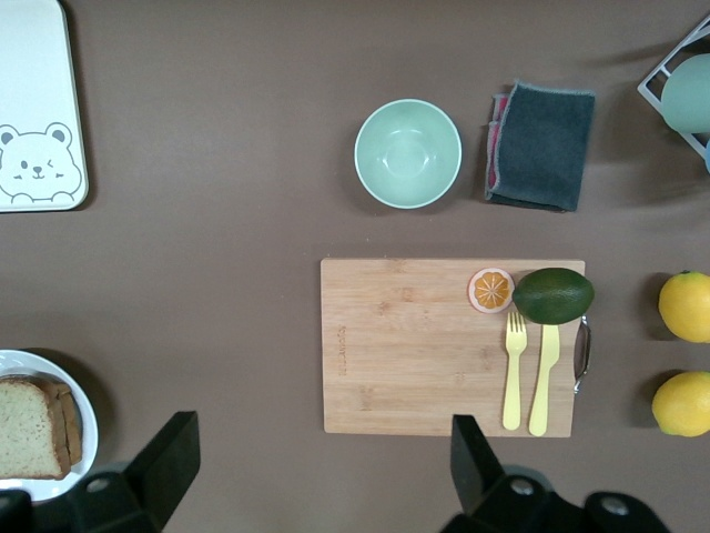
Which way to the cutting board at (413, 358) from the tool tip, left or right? right
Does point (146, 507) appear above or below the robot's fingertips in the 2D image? Point (146, 507) appears below the robot's fingertips in the 2D image.
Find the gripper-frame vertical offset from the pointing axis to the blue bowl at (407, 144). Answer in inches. Go 6.6 inches up.
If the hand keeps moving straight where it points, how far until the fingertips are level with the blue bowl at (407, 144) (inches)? Something like 15.1 inches.
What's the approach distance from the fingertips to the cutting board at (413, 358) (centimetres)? I'd say 39.1 centimetres.
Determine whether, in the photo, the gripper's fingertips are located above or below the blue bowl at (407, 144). In the photo, the gripper's fingertips are below the blue bowl at (407, 144).
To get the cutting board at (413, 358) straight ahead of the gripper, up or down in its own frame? Move down.
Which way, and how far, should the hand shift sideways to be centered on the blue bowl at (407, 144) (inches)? From here, 3.0 inches to the right.
